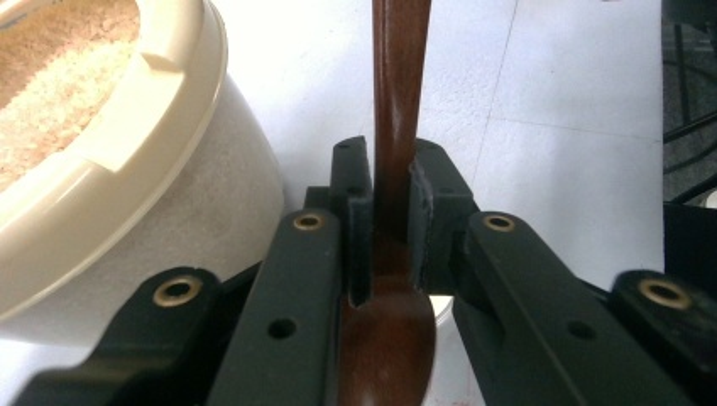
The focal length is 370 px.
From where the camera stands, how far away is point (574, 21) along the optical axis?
0.299m

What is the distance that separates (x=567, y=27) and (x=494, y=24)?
0.187ft

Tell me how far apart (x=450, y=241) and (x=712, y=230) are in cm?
33.0

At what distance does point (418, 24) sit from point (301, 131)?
0.219m

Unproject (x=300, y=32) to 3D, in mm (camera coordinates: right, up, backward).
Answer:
(-56, 168, -362)

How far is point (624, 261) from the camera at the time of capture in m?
0.203

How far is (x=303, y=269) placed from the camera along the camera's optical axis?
0.065 meters

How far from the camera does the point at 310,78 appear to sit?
327 millimetres

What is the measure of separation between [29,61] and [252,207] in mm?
147

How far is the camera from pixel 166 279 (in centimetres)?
6.8

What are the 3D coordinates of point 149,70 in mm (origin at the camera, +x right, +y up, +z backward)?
(-72, 46, -126)

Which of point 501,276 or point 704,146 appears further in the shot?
point 704,146

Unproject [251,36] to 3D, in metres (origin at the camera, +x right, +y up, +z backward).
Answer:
(-0.109, 0.172, -0.377)

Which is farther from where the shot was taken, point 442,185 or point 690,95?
point 690,95

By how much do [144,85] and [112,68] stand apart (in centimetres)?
2.6

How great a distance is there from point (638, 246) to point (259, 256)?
0.217 metres

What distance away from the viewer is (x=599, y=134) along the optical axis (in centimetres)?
24.4

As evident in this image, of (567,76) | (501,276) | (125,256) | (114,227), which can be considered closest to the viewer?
(501,276)

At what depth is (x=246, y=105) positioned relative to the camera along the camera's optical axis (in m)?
0.209

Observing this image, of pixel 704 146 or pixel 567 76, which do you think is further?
pixel 704 146

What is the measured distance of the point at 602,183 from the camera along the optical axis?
227 mm

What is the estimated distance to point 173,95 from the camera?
12.3 centimetres

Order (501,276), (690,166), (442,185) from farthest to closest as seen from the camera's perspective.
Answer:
(690,166) > (442,185) > (501,276)
